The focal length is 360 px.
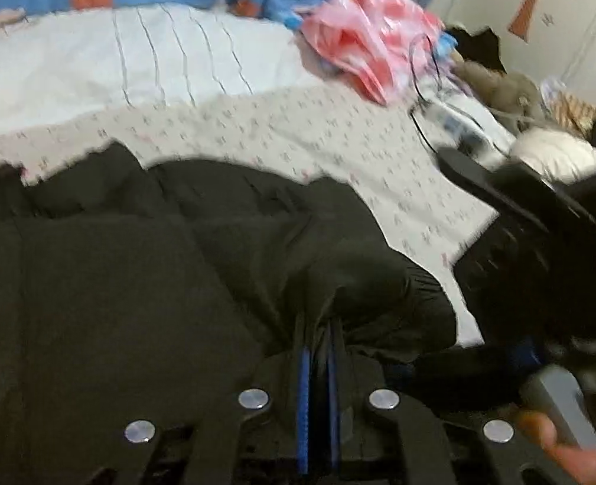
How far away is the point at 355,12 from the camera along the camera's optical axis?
2.227 ft

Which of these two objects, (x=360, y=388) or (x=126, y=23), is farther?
(x=126, y=23)

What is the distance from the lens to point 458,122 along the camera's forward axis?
697 mm

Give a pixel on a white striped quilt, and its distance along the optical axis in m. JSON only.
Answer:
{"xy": [81, 62], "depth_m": 0.425}

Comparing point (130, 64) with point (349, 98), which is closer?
point (130, 64)

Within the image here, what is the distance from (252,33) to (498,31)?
1210 millimetres

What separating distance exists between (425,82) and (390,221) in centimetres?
53.6

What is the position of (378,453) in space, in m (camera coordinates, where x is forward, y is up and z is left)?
(0.070, -0.048, -0.018)

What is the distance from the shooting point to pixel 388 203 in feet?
1.392

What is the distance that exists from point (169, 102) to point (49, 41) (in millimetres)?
277

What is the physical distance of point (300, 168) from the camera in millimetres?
422

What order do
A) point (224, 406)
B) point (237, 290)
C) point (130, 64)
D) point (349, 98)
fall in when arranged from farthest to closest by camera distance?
point (349, 98)
point (130, 64)
point (237, 290)
point (224, 406)

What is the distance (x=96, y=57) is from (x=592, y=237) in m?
0.611

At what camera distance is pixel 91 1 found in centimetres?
53.1

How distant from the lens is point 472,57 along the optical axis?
114.3 cm

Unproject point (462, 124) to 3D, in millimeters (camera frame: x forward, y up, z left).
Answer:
(692, 255, -351)

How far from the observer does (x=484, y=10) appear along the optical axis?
118.7 centimetres

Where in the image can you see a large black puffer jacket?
[93,281]

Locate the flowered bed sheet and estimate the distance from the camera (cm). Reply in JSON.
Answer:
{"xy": [294, 139], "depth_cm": 46.7}

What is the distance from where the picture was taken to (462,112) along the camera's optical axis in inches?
28.49
